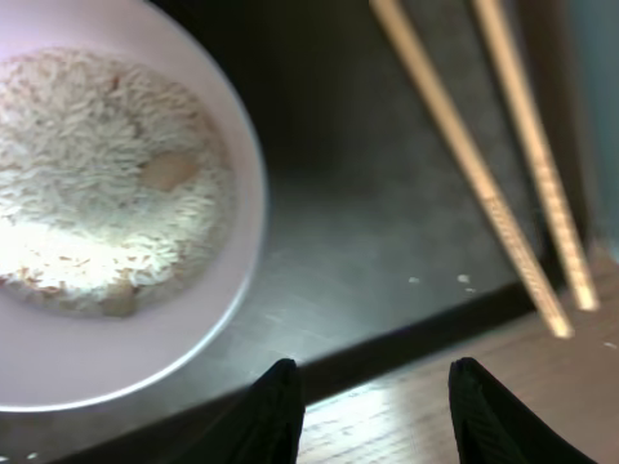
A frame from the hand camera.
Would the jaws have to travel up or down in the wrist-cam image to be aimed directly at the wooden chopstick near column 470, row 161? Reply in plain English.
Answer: The answer is up.
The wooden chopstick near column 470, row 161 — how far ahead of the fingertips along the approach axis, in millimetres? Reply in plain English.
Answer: 97 millimetres forward.
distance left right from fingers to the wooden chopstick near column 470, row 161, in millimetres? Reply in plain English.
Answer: Looks like 41 millimetres to the right.
